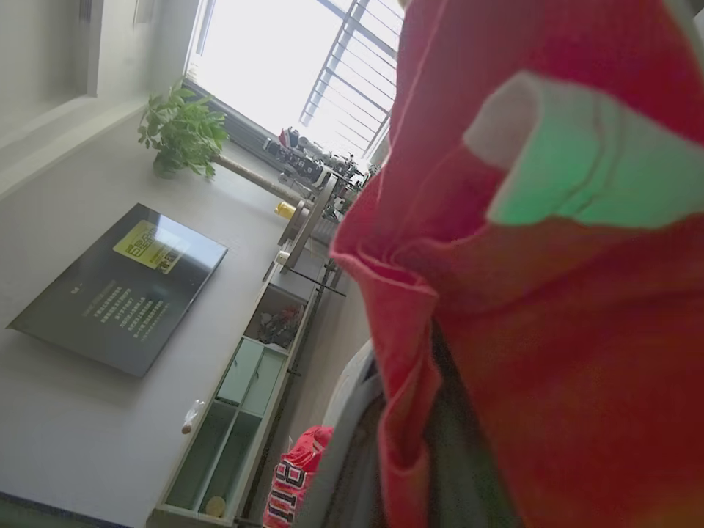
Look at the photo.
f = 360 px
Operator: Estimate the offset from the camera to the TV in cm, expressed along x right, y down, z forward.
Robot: (-171.7, 28.9, 206.5)
